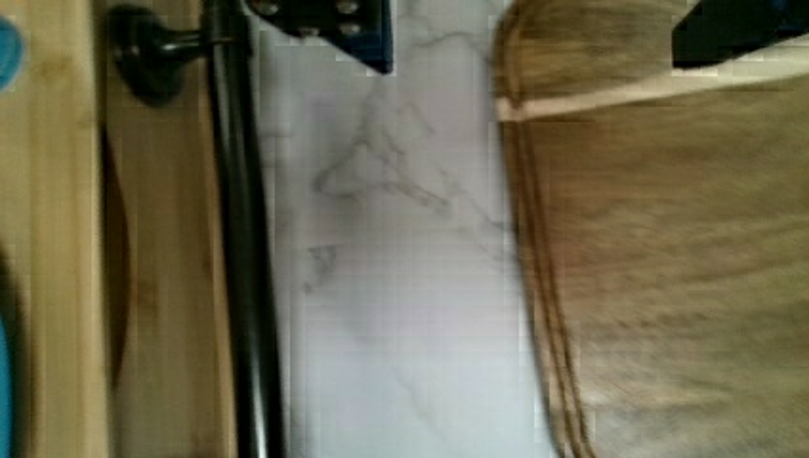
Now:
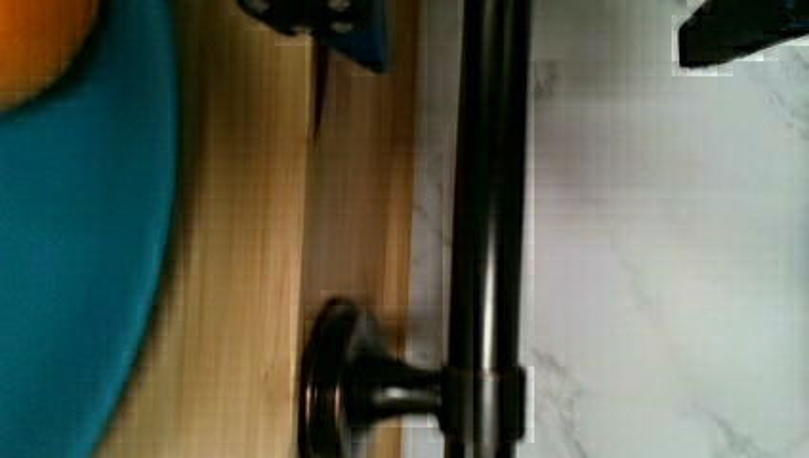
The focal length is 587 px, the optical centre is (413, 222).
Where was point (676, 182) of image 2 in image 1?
[426, 316]
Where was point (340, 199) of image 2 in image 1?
[154, 387]
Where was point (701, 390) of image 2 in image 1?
out of view
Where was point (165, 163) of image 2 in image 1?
[3, 402]
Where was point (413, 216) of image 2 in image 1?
hidden
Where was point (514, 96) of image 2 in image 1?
[259, 298]
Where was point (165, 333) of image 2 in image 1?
out of view
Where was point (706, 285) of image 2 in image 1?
[458, 389]
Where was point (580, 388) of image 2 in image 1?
out of view
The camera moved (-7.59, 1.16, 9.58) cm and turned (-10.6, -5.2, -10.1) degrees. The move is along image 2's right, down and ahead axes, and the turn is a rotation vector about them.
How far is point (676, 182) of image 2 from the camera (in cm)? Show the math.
Match in image 1: (426, 316)
Lens distortion: small
Without the rotation = (426, 316) rotated by (10.6, 5.2, 10.1) degrees = (472, 213)
Disparity in x = 472 - 676 = -204 px
Pixels from centre = 472 - 413 = 59 px
Depth = (focal length · move right - pixels from centre · move ahead) / disparity = (587 · (-7.59) - 59 · 9.58) / (-204) = (-4455.33 - 565.22) / (-204) = -5020.55 / (-204) = 24.6 cm
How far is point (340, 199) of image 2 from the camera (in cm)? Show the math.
Match in image 1: (154, 387)
Lens distortion: small
Without the rotation = (154, 387) rotated by (10.6, 5.2, 10.1) degrees = (207, 231)
Disparity in x = 207 - 340 = -133 px
Pixels from centre = 207 - 413 = -206 px
Depth = (focal length · move right - pixels from centre · move ahead) / disparity = (587 · (-7.59) - (-206) · 9.58) / (-133) = (-4455.33 - (-1973.48)) / (-133) = -2481.85 / (-133) = 18.7 cm
